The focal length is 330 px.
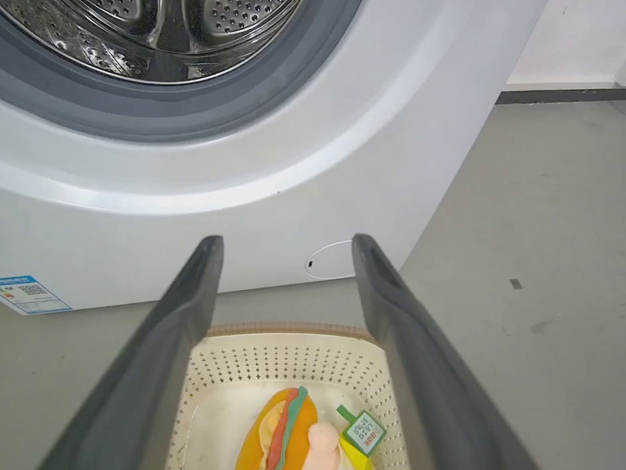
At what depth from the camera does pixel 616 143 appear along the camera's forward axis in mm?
868

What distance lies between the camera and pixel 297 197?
0.36 metres

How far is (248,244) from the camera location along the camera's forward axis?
16.29 inches

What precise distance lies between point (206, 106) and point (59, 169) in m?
0.16

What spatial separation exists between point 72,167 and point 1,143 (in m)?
0.06

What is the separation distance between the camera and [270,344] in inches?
14.98

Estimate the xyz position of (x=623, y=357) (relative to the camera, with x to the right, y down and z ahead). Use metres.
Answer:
(0.494, 0.196, 0.524)

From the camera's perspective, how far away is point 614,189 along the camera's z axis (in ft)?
2.51

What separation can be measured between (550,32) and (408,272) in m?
0.74

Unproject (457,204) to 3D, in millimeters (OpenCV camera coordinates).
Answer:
(304, -65, 703)

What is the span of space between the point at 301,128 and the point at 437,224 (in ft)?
1.46

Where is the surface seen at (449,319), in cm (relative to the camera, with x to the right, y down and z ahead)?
(22.2, 13.8, 54.6)

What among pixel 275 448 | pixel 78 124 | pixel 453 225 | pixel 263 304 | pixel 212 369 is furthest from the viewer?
pixel 453 225

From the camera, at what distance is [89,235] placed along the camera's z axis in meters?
0.35

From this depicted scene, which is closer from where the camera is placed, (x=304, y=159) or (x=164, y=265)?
(x=304, y=159)

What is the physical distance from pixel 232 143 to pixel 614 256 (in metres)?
0.76

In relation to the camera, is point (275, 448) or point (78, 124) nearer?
point (78, 124)

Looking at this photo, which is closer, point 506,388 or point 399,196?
point 399,196

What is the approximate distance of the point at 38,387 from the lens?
43.5 cm

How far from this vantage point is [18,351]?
1.513ft

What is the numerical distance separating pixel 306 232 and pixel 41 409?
1.442ft

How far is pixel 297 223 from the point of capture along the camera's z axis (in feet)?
1.30

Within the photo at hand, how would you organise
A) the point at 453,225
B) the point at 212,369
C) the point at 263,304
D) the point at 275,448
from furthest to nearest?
the point at 453,225 → the point at 263,304 → the point at 212,369 → the point at 275,448
